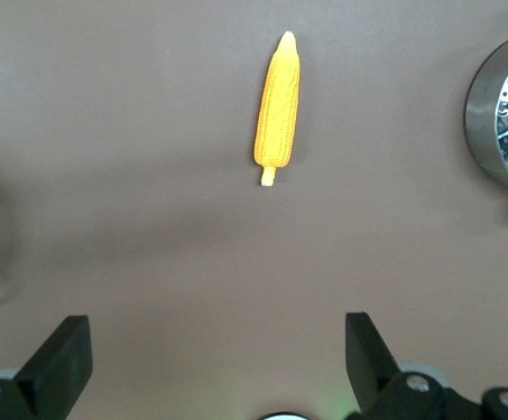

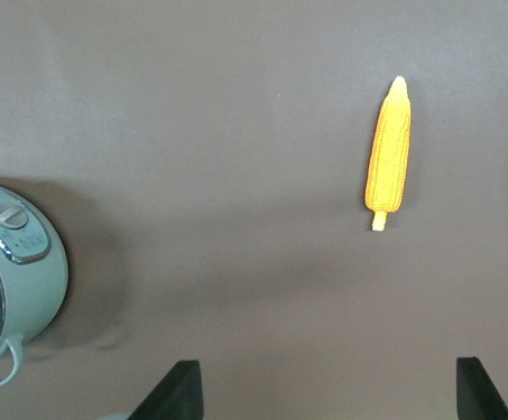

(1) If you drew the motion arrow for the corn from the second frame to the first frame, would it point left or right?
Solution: Left
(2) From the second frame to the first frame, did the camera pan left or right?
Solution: Right
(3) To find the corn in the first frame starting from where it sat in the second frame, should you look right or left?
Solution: Left
